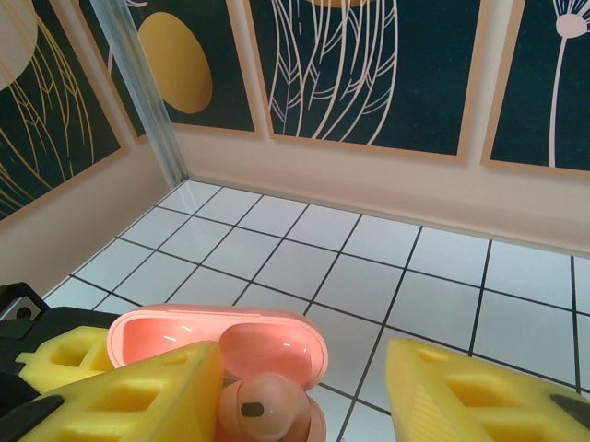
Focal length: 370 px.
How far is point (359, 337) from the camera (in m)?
0.442
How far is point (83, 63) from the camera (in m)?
0.624
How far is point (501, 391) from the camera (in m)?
0.067
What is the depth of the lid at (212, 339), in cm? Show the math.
Real size ≈ 5.8 cm
Edges: (110, 328), (326, 353)
Apparent size = √((326 − 110)² + (353 − 328)²) = 217 px
Distance = focal length × real size / apparent size = 370 × 5.8 / 217 = 9.9 cm
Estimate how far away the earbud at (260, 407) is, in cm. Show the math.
Real size ≈ 2.1 cm
Edges: (218, 407), (309, 407)
Apparent size = 309 − 218 = 91 px
Distance = focal length × real size / apparent size = 370 × 2.1 / 91 = 8.5 cm
